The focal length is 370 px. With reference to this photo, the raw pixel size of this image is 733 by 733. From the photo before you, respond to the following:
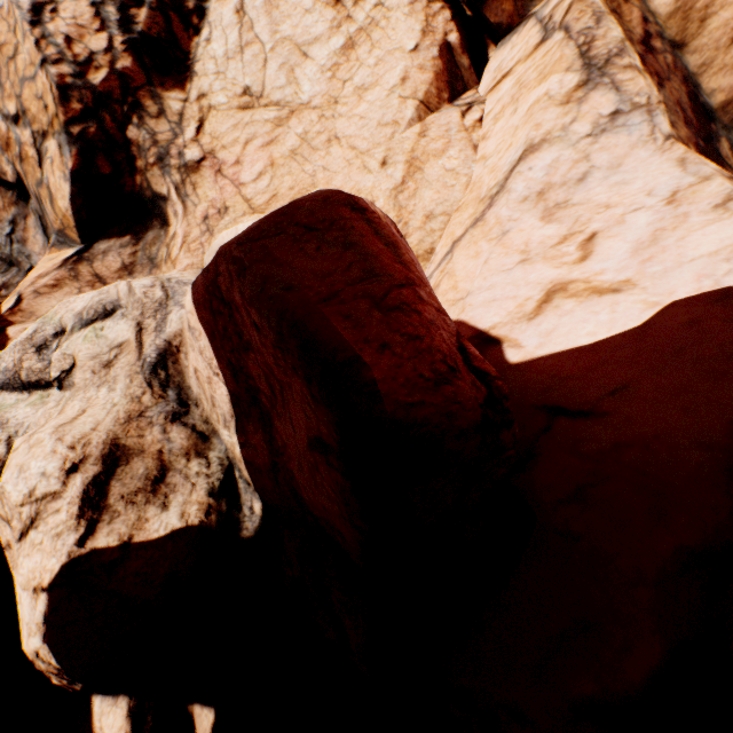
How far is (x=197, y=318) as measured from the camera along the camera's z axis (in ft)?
13.7

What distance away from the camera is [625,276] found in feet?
15.9

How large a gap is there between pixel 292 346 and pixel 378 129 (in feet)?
36.3

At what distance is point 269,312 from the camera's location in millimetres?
2551

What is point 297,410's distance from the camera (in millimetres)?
2707

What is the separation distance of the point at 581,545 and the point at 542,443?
1.07 metres

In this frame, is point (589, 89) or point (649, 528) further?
point (589, 89)

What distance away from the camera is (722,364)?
3.42 m

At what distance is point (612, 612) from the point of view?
275cm

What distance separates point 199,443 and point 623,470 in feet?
16.3

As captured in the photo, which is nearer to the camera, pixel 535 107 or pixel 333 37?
pixel 535 107

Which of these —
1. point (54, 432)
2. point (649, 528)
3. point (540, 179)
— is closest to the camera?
point (649, 528)

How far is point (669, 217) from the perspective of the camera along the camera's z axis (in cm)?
535

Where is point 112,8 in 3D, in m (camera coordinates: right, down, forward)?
(-9.01, -12.72, 13.02)

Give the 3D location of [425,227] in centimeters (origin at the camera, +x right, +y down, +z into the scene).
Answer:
(157, -371, 978)

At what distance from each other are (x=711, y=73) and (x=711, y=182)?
252 inches

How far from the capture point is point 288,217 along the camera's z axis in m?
3.16

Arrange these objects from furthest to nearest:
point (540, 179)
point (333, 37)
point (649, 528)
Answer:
1. point (333, 37)
2. point (540, 179)
3. point (649, 528)

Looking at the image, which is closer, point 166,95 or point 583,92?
point 583,92

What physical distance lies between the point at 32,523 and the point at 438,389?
4886 mm

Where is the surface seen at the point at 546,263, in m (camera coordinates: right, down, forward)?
(2.94, -1.67, 5.96)

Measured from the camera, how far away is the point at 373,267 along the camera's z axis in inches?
109

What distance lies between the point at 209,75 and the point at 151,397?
46.9 ft
